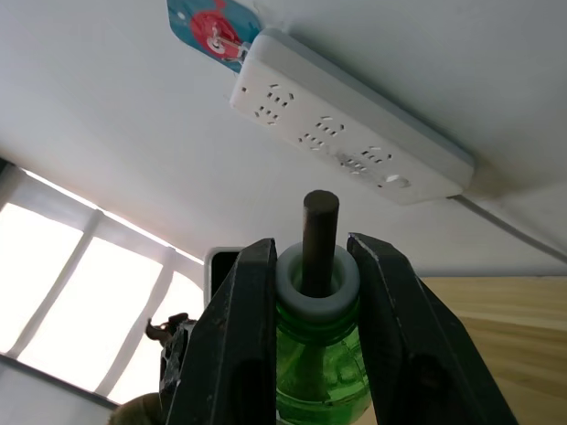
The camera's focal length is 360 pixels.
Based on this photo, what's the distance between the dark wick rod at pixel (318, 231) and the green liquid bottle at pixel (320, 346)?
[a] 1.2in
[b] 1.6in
[a] 1.2in
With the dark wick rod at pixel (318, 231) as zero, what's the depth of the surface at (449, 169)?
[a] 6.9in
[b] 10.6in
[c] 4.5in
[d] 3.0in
[a] 6.9in
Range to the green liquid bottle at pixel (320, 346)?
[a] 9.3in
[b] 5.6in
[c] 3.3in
[c] 3.3in
